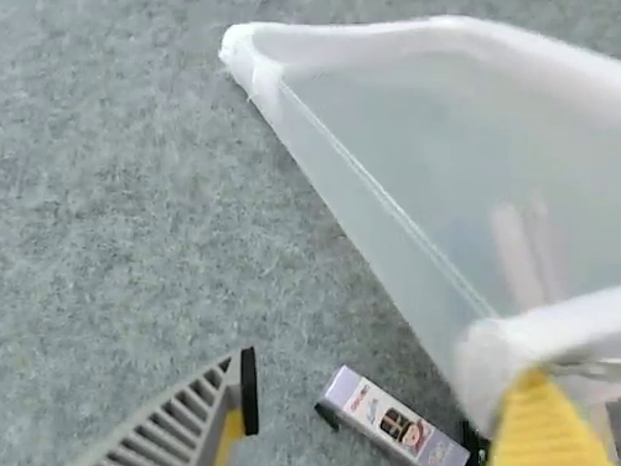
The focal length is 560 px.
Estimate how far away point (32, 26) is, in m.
0.255
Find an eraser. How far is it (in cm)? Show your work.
Position in the image: (352, 397)
Edge pixels: (383, 447), (408, 407)
Span in the image = √((408 − 383)² + (447 − 407)²) = 47 px
Actual span ≈ 1.8 cm
Depth = focal length × actual span ÷ span in the image = 560 × 1.8 ÷ 47 = 21.4 cm
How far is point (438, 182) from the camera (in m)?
0.217
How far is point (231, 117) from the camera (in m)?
0.253
